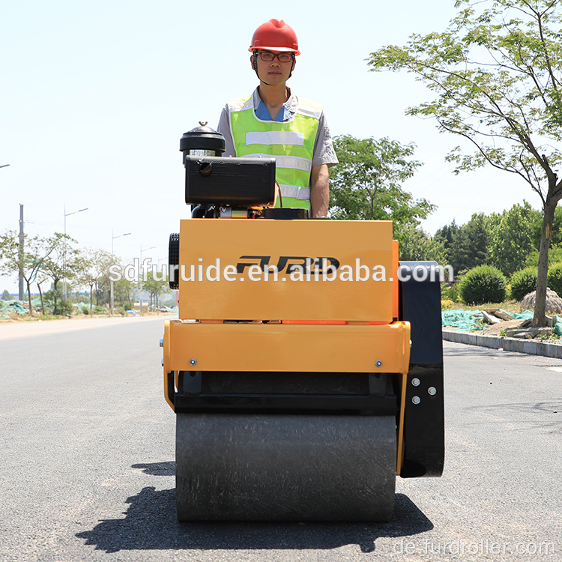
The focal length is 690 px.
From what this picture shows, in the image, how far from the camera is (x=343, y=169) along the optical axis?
27.2 metres

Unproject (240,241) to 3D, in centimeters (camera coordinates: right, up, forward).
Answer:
(-18, 17, 306)

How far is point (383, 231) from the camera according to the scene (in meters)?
3.08

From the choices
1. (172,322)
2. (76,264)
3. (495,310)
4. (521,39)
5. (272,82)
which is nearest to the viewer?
(172,322)

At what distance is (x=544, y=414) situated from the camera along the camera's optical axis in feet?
22.5

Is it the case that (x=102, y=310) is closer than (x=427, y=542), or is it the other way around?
(x=427, y=542)

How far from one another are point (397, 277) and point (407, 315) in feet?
0.70

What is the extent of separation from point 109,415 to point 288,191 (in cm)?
401

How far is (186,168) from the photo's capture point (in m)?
3.27

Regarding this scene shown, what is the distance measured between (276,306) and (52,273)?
5522 cm

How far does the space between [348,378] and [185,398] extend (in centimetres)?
73

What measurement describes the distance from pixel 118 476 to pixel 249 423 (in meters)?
1.72

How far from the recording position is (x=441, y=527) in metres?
3.31

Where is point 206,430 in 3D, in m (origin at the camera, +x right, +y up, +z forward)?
(-0.33, -0.66, 3.04)

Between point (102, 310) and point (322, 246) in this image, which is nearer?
point (322, 246)

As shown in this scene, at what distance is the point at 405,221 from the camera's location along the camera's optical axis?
28.5 m

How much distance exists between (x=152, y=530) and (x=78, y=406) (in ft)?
15.2

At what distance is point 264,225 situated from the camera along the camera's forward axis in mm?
3066

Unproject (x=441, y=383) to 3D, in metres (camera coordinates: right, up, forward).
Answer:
(0.73, -0.46, 3.14)

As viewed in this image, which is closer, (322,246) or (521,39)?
(322,246)

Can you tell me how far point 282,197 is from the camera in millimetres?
3906

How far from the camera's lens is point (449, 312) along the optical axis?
2664cm

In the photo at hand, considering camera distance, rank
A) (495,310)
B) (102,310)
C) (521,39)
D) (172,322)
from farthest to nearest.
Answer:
1. (102,310)
2. (495,310)
3. (521,39)
4. (172,322)
